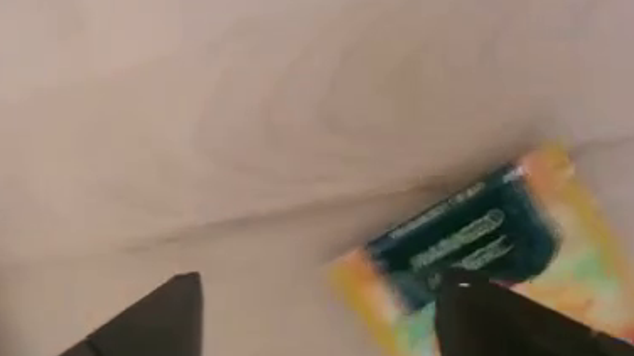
Question: Tell me if point (x=193, y=24) is beyond 30 cm from the camera.
Answer: No

Question: From the camera, how far is point (x=520, y=235) in centimeters? Digits only.
Answer: 14.7

Question: Depth ordering question: point (x=422, y=66) in front of point (x=26, y=203) relative to the camera?
Answer: Yes

Question: Let me know the depth of point (x=523, y=262). [centimeters] Digits only.
Answer: 14.8

Question: Estimate the distance from the camera to point (x=472, y=206). [centimeters] Digits only.
Answer: 14.6

Question: Compute the depth of point (x=115, y=171) in camera coordinates. [centimeters] Digits only.
Answer: 15.6

Question: Quick check: how far is point (x=115, y=171) from point (x=523, y=262) in centimeters? Digits only.
Answer: 11.6

Question: what is distance between point (x=520, y=235) and point (x=472, y=206)
[centimeters] Digits only.
Answer: 1.4

